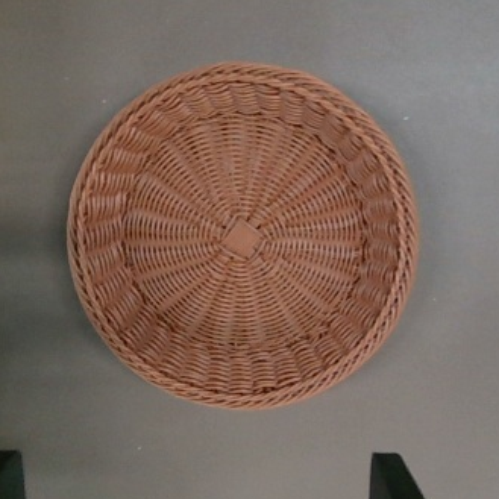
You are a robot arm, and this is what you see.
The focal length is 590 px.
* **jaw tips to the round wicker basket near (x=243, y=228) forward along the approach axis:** 14.9 inches
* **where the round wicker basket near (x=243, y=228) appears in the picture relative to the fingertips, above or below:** above
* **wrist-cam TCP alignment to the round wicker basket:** 0.5 inches to the right, then 1.2 inches up
